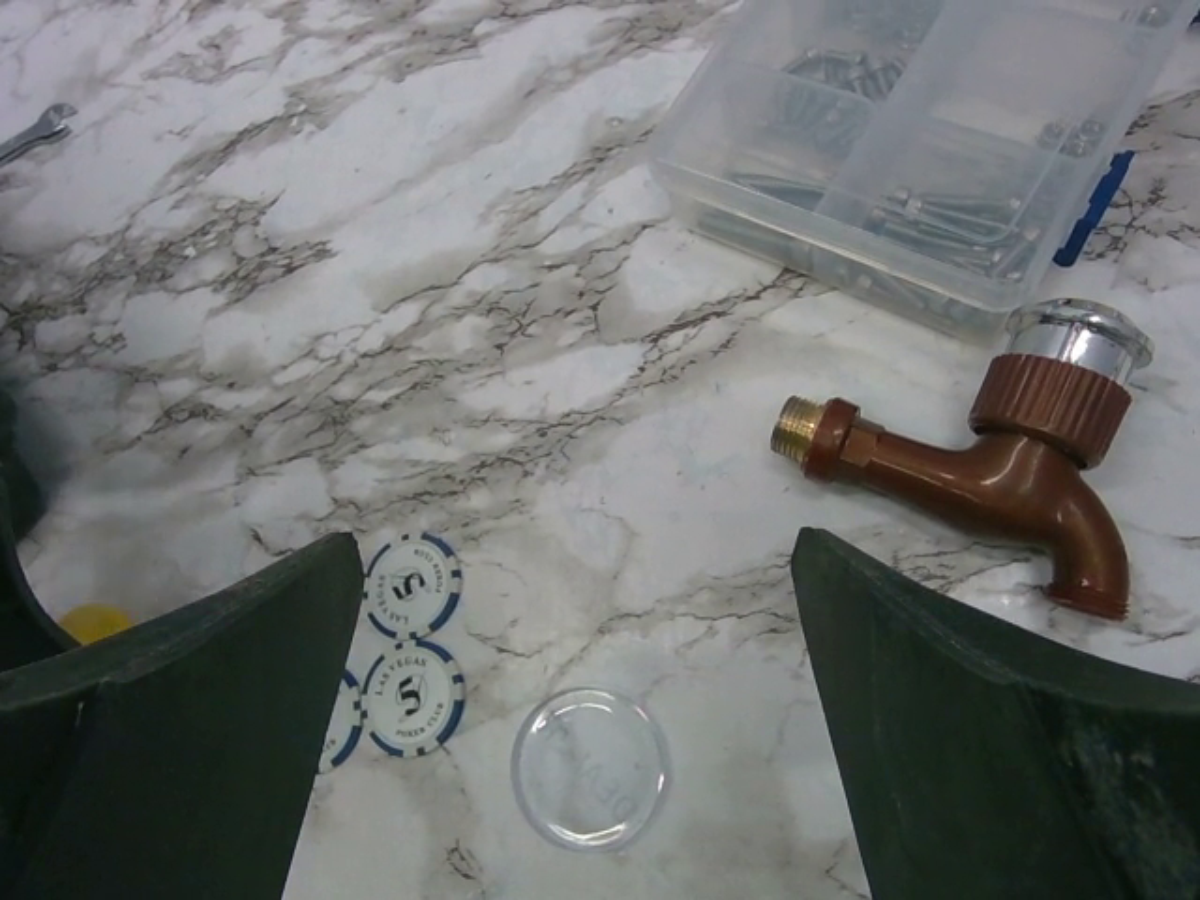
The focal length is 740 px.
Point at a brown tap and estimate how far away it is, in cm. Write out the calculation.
Position in the image: (1052, 402)
Endpoints: (949, 522), (1059, 300)
Size in pixels = sqrt((1059 - 949)^2 + (522 - 300)^2) = 248 px
Physical size: about 7.0 cm
Depth = focal length * physical size / size in pixels = 740 * 7.0 / 248 = 20.9 cm
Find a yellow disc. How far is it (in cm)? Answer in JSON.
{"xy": [89, 623], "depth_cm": 30.9}
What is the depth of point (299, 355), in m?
0.33
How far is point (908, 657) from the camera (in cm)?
9.3
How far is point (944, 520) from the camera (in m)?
0.23
